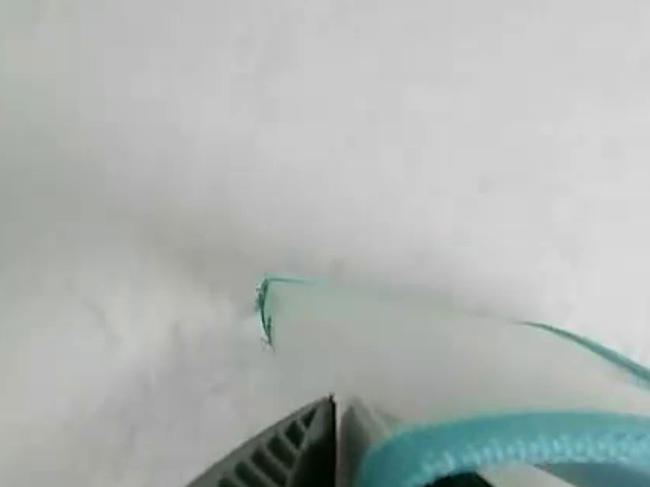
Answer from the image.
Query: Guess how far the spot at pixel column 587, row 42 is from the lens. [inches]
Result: The camera is 16.5 in from the spot at pixel column 587, row 42.
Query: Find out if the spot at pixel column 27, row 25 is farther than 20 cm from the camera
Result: Yes.
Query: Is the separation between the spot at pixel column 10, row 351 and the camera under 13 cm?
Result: No.
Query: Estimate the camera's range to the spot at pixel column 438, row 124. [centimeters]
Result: Its depth is about 38.7 cm.
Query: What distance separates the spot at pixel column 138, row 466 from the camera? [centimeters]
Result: 31.0 cm from the camera.
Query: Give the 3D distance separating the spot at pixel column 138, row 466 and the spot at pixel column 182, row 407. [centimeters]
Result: 3.0 cm or so.
